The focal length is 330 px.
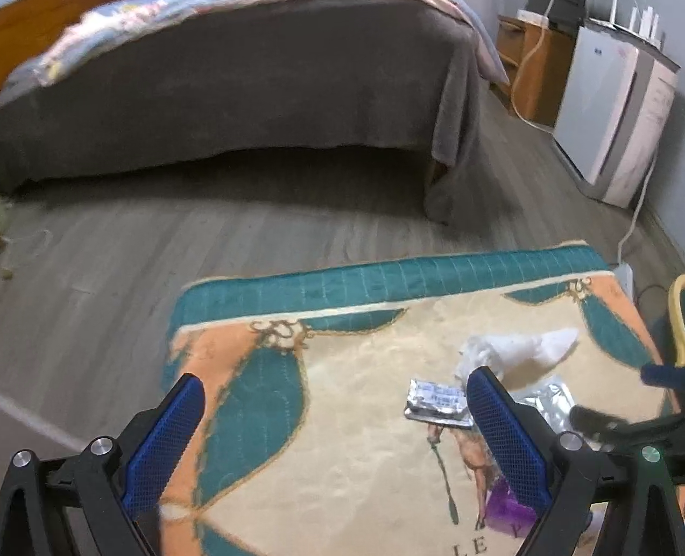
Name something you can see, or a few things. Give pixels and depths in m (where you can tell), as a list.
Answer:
- silver packet (437, 401): 0.236 m
- grey cover (228, 78): 0.614 m
- white appliance (616, 109)

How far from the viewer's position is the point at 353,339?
0.911ft

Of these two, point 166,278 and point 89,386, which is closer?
point 89,386

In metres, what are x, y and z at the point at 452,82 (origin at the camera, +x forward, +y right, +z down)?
(0.529, 0.212, -0.375)

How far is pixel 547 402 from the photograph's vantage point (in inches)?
9.28

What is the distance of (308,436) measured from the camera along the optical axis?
0.226 m

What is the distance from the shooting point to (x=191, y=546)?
0.158m

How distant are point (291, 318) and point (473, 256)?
7.76 inches

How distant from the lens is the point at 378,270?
0.317m

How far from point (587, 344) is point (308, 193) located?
2.280 ft

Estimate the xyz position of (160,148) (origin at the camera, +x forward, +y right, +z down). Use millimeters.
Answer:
(763, -498, -360)

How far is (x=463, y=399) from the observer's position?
0.234 meters

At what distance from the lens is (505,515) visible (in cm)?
16.7

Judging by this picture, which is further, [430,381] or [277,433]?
[430,381]

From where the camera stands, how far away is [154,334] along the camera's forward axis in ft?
1.778

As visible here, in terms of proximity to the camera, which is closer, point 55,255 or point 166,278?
point 166,278

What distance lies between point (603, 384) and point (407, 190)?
0.681 metres

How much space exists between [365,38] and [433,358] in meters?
0.599
